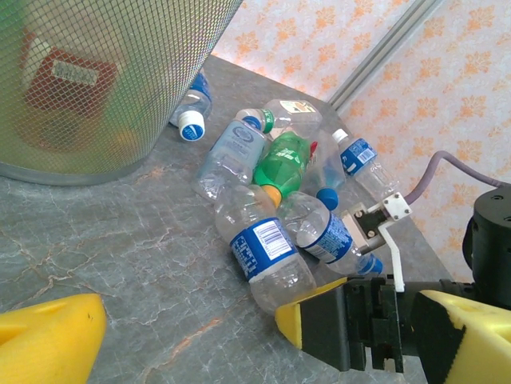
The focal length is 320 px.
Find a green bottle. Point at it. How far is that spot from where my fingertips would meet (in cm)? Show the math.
Where the fingertips would meet: pixel (255, 309), depth ≈ 9.4 cm
Green bottle: pixel (279, 172), depth ≈ 38.7 cm
Ahead = object depth − fingertip depth = 38.7 − 9.4 = 29.3 cm
Right of the fingertips ≈ 3.4 cm
Down from the fingertips ≈ -6.0 cm
Total distance = √(ahead² + right² + down²) = √(29.3² + 3.4² + (-6.0)²) = 30.1 cm
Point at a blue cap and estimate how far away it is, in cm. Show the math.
Position in the image: (327, 195)
Edges: (321, 189), (337, 205)
Size in pixels = √((337 − 321)² + (205 − 189)²) = 23 px
Real size ≈ 3.3 cm
Depth = focal length × real size / size in pixels = 320 × 3.3 / 23 = 45.9 cm
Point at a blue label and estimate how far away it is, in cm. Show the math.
Position in the image: (261, 244)
Edges: (238, 260), (285, 232)
Size in pixels = √((285 − 238)² + (260 − 232)²) = 55 px
Real size ≈ 5.3 cm
Depth = focal length × real size / size in pixels = 320 × 5.3 / 55 = 30.8 cm
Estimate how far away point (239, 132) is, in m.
0.379
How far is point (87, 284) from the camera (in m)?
0.233
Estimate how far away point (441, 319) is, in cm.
7.8
